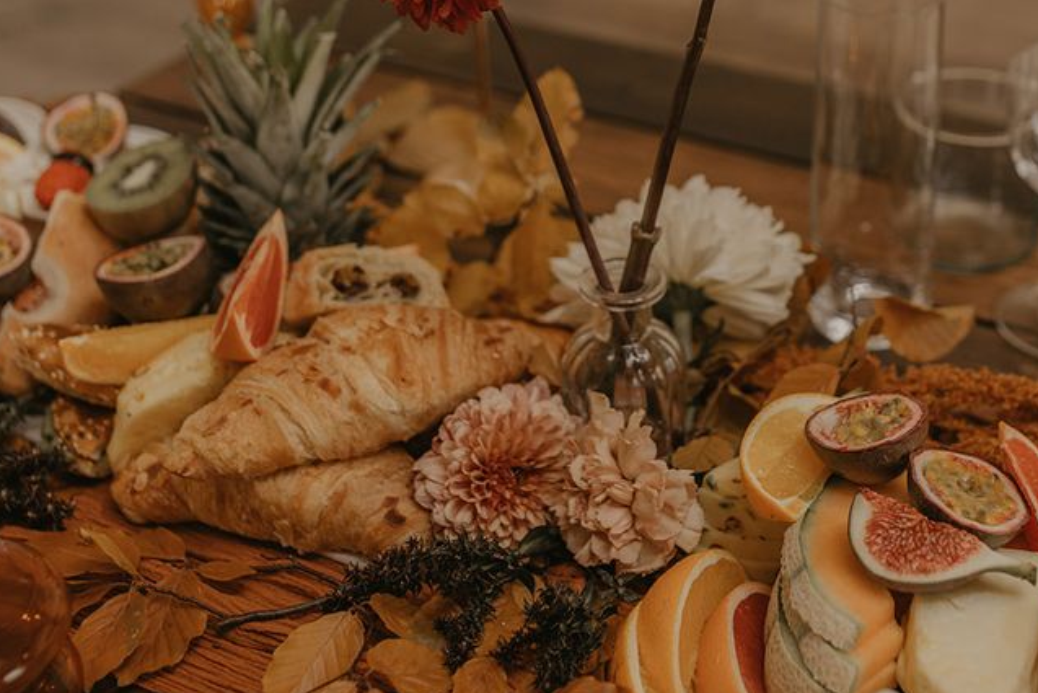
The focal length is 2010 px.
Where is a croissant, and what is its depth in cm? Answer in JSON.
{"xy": [351, 388], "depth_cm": 79.2}
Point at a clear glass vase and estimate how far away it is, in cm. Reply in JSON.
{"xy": [628, 357], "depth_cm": 79.6}
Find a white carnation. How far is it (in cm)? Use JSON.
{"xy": [698, 255], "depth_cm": 83.8}
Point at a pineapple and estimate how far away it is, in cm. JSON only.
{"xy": [281, 131], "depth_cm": 91.0}
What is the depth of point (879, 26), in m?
0.881
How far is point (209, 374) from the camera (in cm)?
82.5
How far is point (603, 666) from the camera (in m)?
0.746
